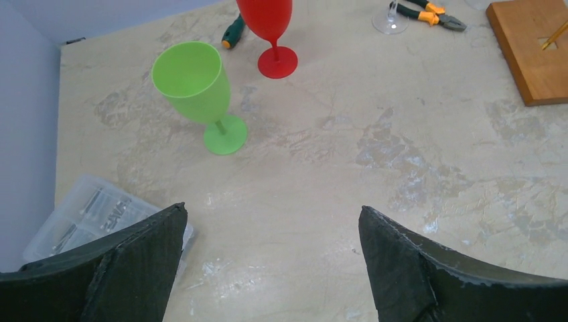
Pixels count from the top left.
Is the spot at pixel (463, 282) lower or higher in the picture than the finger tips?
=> Lower.
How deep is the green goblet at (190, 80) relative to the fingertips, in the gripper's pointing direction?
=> 10.3 inches.
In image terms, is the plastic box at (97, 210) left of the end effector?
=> Yes.
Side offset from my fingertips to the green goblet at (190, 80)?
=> 4.9 inches left.
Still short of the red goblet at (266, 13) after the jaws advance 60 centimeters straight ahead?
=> No.
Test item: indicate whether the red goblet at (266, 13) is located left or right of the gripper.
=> Left.
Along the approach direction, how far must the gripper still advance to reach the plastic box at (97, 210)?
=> 6.3 inches.
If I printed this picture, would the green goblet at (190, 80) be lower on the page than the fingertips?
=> No.
